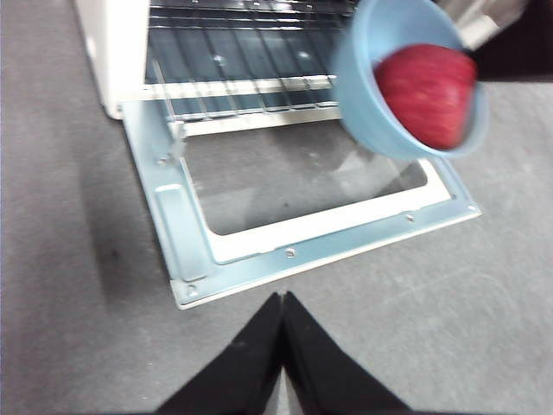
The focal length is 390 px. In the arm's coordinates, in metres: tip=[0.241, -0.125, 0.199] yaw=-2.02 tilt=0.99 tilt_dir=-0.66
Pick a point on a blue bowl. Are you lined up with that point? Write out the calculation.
Blue bowl: at (384, 26)
Going straight down, the gripper lands at: (205, 395)
Error right in the picture ≈ 0.091 m
Error up in the picture ≈ 0.238 m
Picture right, in the arm's axes = (cos(yaw), sin(yaw)) = (cos(-2.02), sin(-2.02)) = (-0.434, -0.901)
Picture up, in the arm's axes = (-sin(yaw), cos(yaw)) = (0.901, -0.434)
Move = error right * picture right + error up * picture up = 0.091 * (-0.434, -0.901) + 0.238 * (0.901, -0.434) = (0.175, -0.185) m
Target = tip + move = (0.241, -0.125) + (0.175, -0.185) = (0.416, -0.310) m
Distance to move = sqrt(0.175^2 + (-0.185)^2) = 0.255 m
Lined up (within 0.02 m)? 0.255 >= 0.02, so no
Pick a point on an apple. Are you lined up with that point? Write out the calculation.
Apple: at (425, 81)
Going straight down, the gripper lands at: (205, 395)
Error right in the picture ≈ 0.108 m
Error up in the picture ≈ 0.174 m
Picture right, in the arm's axes = (cos(yaw), sin(yaw)) = (cos(-2.02), sin(-2.02)) = (-0.434, -0.901)
Picture up, in the arm's axes = (-sin(yaw), cos(yaw)) = (0.901, -0.434)
Move = error right * picture right + error up * picture up = 0.108 * (-0.434, -0.901) + 0.174 * (0.901, -0.434) = (0.110, -0.173) m
Target = tip + move = (0.241, -0.125) + (0.110, -0.173) = (0.351, -0.298) m
Distance to move = sqrt(0.110^2 + (-0.173)^2) = 0.205 m
Lined up (within 0.02 m)? 0.205 >= 0.02, so no
